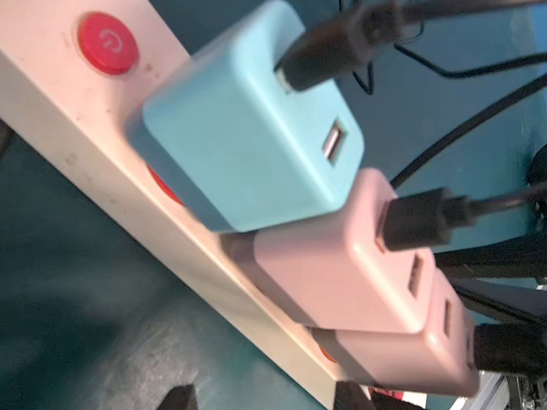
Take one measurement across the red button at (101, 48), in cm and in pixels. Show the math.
Real size ≈ 1.4 cm
Edges: (88, 62), (125, 25)
Size in pixels = sqrt((125 - 88)^2 + (62 - 25)^2) = 52 px
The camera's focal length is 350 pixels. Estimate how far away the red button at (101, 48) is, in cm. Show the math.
Distance from the camera = focal length * real size / size in pixels = 350 * 1.4 / 52 = 9.4 cm
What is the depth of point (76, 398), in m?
0.11
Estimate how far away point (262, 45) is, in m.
0.07
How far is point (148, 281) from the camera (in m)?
0.13
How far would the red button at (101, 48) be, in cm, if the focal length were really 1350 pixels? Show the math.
Distance from the camera = focal length * real size / size in pixels = 1350 * 1.4 / 52 = 36.3 cm
